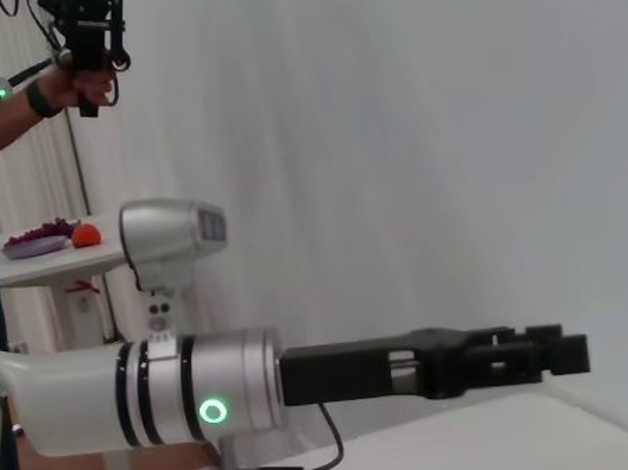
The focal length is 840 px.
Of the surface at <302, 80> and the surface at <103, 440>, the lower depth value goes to the surface at <103, 440>.
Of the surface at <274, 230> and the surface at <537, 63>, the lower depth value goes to the surface at <537, 63>.
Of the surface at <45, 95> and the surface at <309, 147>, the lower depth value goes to the surface at <45, 95>.
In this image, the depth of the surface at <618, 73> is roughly 691 mm.
